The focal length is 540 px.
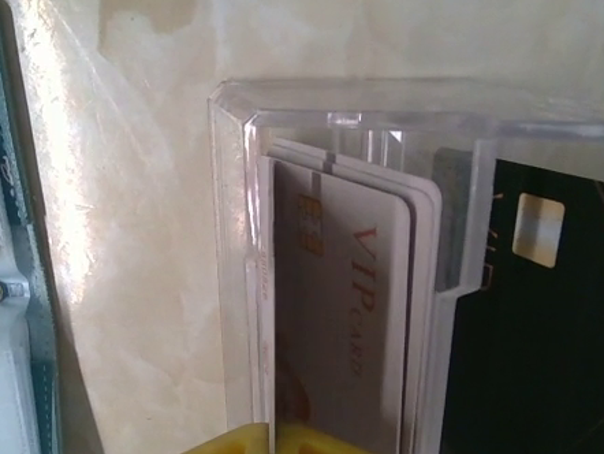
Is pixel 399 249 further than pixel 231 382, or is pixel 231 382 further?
pixel 231 382

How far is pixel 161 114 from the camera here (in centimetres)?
13.2

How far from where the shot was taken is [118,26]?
0.13 meters

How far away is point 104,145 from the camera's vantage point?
0.447 feet

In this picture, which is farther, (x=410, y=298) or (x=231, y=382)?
(x=231, y=382)

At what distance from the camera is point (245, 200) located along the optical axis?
0.14 meters

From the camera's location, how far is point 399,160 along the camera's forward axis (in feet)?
0.41

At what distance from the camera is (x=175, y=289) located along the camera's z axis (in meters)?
0.15

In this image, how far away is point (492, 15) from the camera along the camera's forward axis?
119 millimetres

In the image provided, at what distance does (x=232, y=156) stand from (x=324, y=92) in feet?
0.09

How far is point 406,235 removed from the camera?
3.11 inches

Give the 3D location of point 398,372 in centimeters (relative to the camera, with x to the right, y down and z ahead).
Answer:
(1.5, 2.3, 8.6)

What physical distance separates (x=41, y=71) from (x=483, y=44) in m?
0.10

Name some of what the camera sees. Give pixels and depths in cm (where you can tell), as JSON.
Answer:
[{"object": "open card holder", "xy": [11, 189], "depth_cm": 13.7}, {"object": "whitish VIP card", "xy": [360, 312], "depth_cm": 8.8}, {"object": "black card", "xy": [571, 380]}, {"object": "clear tray", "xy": [230, 257]}, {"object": "pale credit card", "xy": [273, 326]}]

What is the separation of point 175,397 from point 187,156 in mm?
74

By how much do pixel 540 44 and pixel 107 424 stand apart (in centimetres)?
15.9

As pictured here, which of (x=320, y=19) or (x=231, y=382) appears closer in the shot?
(x=320, y=19)

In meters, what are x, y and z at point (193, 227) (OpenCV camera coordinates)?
(-0.029, 0.000, 0.141)
